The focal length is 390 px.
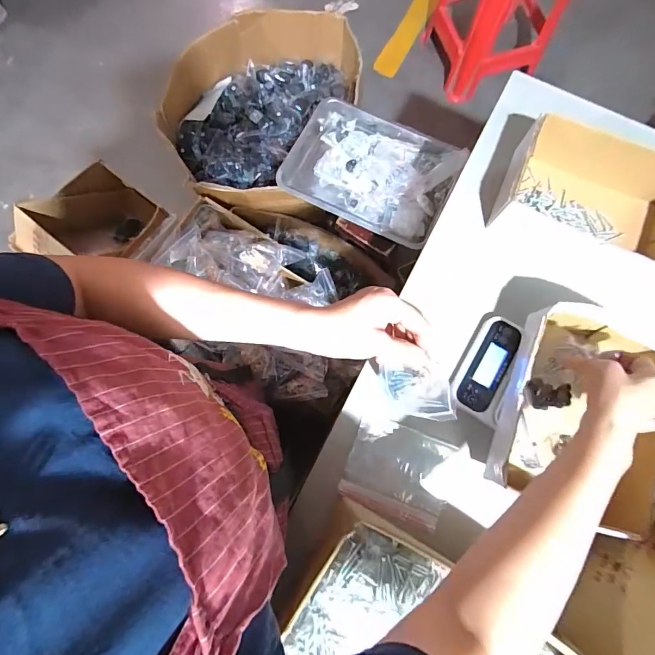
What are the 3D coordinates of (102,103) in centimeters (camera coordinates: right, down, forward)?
(-108.9, -109.7, 184.2)

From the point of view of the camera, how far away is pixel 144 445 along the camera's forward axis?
228mm

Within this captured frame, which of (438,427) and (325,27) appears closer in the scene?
(438,427)

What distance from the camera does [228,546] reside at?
0.23m

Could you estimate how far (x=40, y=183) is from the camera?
1621 millimetres

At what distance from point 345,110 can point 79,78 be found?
1.65 m

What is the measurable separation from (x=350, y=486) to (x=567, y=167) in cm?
59.5

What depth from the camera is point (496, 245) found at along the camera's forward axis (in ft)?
2.01

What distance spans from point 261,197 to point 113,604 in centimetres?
95.4

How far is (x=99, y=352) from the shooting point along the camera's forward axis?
0.24 metres

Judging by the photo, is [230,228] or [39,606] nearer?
[39,606]

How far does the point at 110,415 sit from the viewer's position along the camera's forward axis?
220 millimetres

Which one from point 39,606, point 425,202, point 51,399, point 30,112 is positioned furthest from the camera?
point 30,112

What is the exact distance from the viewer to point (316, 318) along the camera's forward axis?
36.5 centimetres

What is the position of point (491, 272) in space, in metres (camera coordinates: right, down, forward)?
(0.260, -0.089, 0.602)

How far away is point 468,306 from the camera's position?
58.9 centimetres

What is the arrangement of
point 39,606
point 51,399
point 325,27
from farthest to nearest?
point 325,27
point 51,399
point 39,606

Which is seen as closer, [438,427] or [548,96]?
[438,427]

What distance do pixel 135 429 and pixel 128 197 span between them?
1.07 m

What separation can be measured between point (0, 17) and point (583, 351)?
2506 mm

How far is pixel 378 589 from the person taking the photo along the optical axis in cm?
41.4

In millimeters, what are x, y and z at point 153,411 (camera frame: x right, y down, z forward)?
(-107, 51, 245)

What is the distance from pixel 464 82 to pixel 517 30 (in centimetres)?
34.1
